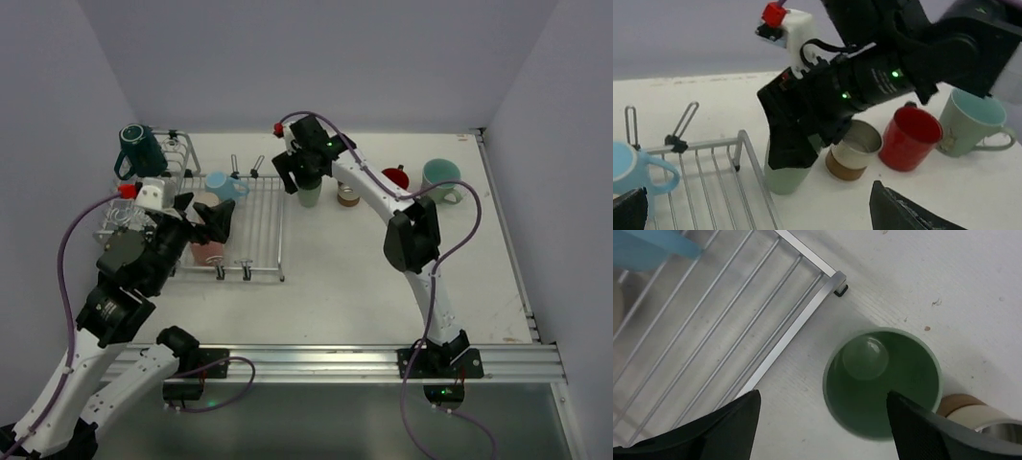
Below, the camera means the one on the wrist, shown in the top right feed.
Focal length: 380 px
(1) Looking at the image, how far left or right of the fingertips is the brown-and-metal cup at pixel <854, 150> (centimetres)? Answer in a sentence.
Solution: To be in line with the brown-and-metal cup at pixel <854, 150>, the fingertips should slide 12.5 cm to the right.
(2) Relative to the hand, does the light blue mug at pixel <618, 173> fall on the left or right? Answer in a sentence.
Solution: Horizontally, the light blue mug at pixel <618, 173> is offset from the gripper to the left.
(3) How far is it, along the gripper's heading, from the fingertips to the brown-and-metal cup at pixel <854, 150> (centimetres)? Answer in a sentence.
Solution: The fingertips would come level with the brown-and-metal cup at pixel <854, 150> after a forward move of 30.5 cm.
